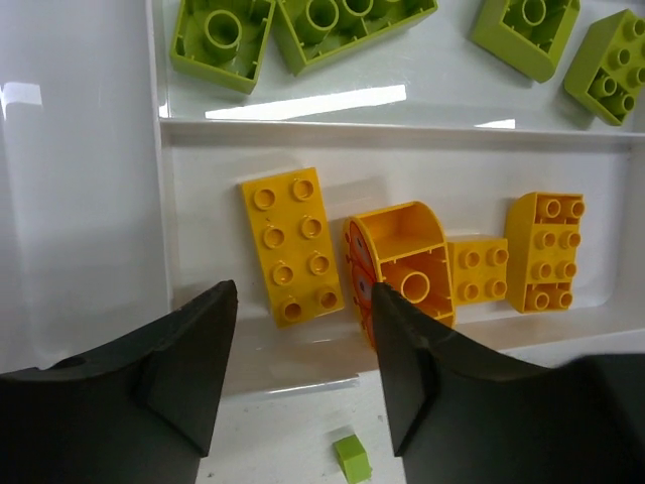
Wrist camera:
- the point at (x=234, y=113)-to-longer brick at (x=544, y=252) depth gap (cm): 3.5
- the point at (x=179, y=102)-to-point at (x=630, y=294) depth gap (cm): 7.9
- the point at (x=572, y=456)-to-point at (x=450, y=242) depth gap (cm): 15.0
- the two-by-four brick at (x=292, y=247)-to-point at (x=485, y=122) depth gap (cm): 3.8
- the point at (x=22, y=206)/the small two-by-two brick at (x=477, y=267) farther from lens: small two-by-two brick at (x=477, y=267)
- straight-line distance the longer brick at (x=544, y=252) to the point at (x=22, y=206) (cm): 23.8
